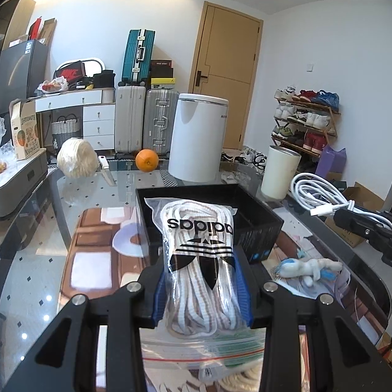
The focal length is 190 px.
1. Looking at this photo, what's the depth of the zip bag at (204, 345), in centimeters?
14.4 centimeters
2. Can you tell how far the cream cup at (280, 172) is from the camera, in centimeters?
41.2 centimeters
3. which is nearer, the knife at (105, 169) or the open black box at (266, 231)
the open black box
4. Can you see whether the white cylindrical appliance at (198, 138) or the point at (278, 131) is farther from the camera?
the point at (278, 131)
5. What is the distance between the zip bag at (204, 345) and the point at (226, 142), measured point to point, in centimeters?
273.9 centimeters
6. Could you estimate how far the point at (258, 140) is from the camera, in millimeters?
2400 millimeters
